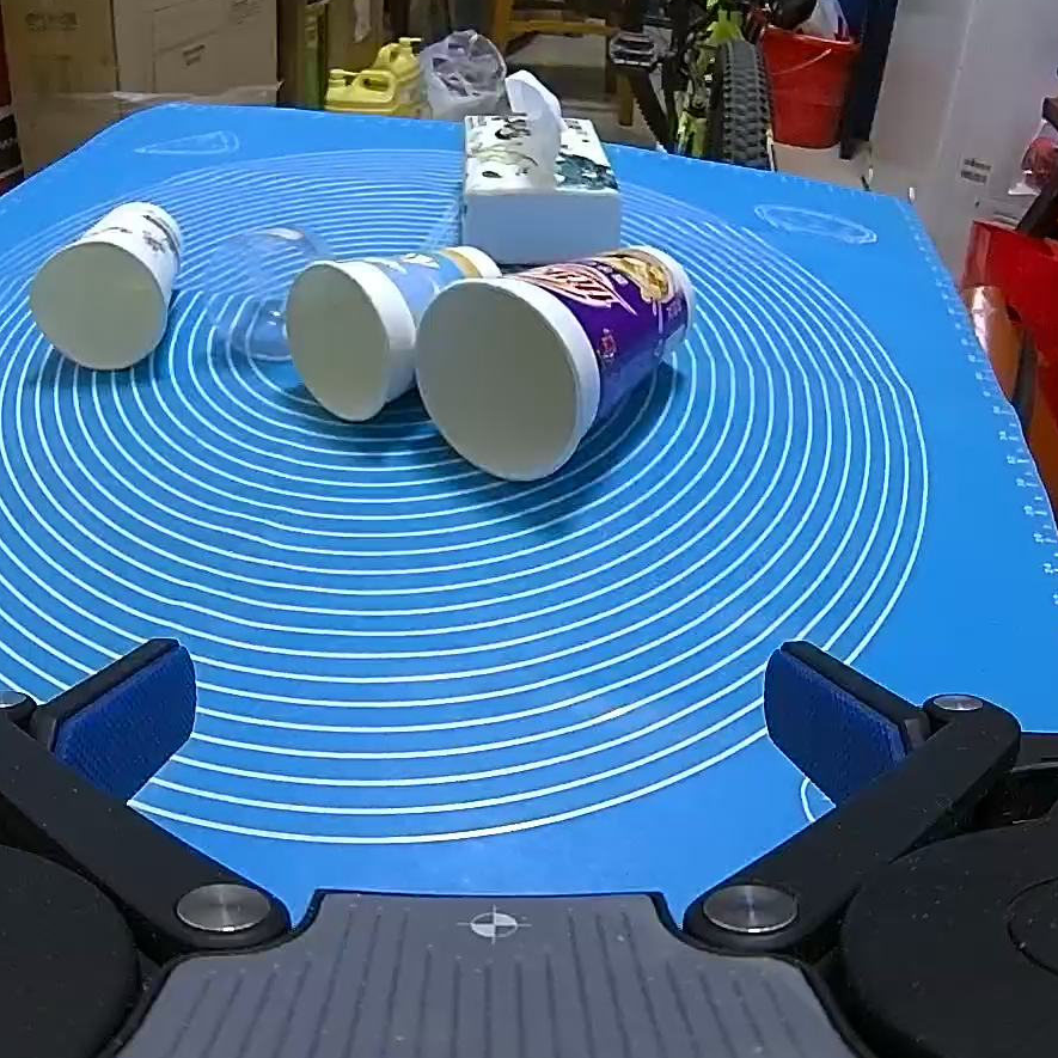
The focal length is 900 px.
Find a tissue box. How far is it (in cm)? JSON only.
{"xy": [532, 215], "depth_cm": 49.1}
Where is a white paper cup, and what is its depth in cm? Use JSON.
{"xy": [101, 297], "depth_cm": 38.9}
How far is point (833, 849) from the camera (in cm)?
6.5
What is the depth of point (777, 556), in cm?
33.6
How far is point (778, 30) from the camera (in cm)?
191.4
